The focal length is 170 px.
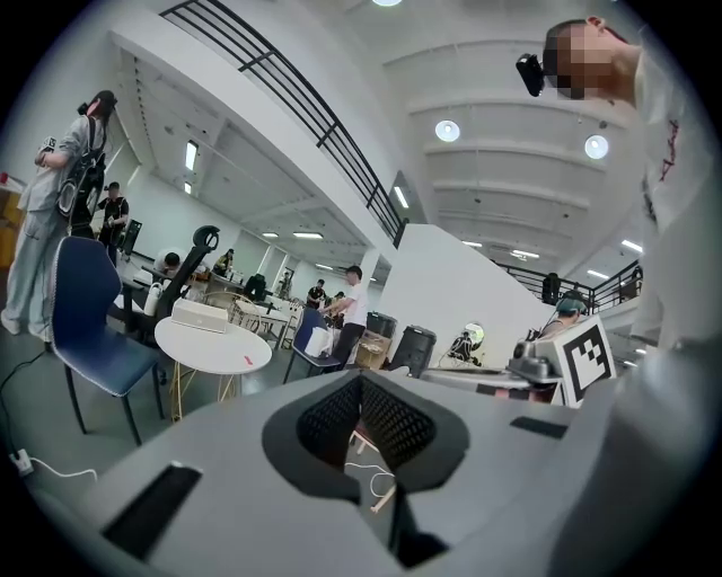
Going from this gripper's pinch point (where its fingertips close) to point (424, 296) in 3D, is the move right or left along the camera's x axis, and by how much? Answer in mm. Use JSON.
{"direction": "right", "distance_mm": 1434}

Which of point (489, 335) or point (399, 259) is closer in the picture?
point (489, 335)

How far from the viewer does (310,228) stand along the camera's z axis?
451.5cm

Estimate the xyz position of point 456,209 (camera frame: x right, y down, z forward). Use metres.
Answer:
(3.873, -3.212, 6.004)

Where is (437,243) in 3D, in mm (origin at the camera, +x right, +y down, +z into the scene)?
(1895, -1097, 3937)

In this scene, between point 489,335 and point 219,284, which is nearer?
point 489,335

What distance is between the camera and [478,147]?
3217 millimetres

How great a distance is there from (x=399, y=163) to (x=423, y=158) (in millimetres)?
1442

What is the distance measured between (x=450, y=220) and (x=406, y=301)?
5.269 meters

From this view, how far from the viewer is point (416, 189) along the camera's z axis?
15.138ft

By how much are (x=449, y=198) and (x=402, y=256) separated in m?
3.800

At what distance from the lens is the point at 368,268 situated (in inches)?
142.61

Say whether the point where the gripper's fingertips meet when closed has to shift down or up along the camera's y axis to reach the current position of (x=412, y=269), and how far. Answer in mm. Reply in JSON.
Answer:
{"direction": "up", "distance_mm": 498}

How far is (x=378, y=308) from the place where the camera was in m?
4.044

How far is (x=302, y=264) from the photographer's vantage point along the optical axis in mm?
5953

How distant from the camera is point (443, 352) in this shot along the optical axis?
312.7cm

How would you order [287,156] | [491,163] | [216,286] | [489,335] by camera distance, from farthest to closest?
[491,163] > [216,286] > [489,335] > [287,156]

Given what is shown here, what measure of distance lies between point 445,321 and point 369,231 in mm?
2433

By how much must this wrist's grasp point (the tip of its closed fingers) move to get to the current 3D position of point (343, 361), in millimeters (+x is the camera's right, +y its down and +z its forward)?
(-206, 801, 1779)

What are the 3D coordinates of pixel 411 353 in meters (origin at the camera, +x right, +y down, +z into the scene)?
(0.876, 1.130, 2.775)

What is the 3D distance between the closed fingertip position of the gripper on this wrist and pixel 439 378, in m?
0.080

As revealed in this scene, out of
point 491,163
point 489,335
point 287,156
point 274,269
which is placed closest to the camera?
point 287,156

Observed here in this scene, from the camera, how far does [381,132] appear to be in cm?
309.2

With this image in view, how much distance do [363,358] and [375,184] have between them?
3.468 m

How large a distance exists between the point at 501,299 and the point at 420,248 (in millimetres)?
2208

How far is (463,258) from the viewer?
11.679 feet

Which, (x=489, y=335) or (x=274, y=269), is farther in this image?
(x=274, y=269)
